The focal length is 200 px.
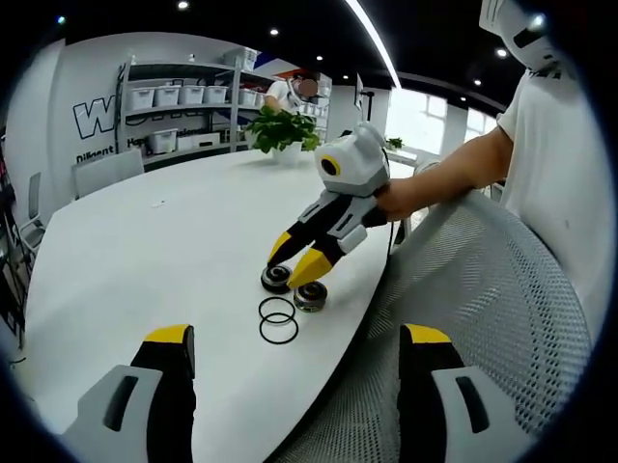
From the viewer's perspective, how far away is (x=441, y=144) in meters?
3.88

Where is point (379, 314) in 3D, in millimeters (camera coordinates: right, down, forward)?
(105, 112, 258)

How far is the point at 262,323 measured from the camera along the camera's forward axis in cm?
22.0

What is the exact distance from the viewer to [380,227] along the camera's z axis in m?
0.46

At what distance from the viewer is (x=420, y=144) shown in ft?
13.78

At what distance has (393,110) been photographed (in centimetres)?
422.6

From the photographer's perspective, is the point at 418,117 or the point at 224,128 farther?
the point at 418,117

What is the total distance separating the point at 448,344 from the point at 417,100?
5794 mm

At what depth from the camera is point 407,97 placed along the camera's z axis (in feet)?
12.72

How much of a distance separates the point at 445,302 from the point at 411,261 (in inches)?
5.33

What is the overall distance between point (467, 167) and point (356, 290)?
26.2 cm

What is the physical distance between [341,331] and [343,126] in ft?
18.97

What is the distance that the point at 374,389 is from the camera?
5.64 inches

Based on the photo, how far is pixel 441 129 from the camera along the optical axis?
3739 mm

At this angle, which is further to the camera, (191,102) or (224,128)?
(224,128)

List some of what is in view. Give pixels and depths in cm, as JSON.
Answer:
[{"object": "potted plant", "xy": [286, 130], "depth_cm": 86.2}]

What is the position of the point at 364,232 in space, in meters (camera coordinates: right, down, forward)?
(0.064, -0.003, 0.216)

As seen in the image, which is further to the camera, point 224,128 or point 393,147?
point 393,147
